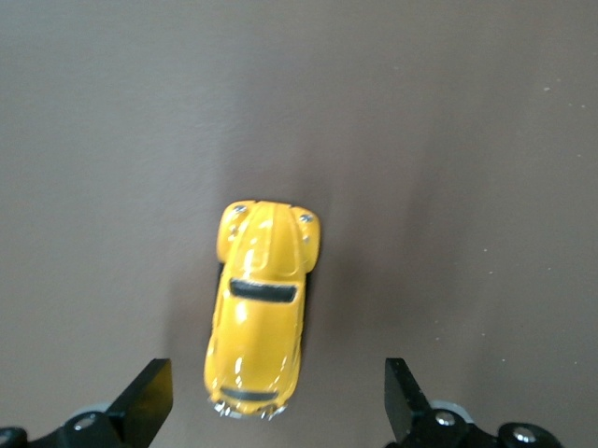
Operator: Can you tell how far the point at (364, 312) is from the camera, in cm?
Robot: approximately 19.4 cm
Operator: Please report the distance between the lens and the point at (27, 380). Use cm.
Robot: approximately 18.2 cm
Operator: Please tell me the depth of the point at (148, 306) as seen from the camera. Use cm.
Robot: approximately 18.4 cm
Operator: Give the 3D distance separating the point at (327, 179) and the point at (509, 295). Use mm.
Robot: approximately 121 mm
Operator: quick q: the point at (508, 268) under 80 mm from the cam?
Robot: nope
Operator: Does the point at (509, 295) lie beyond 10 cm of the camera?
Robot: yep
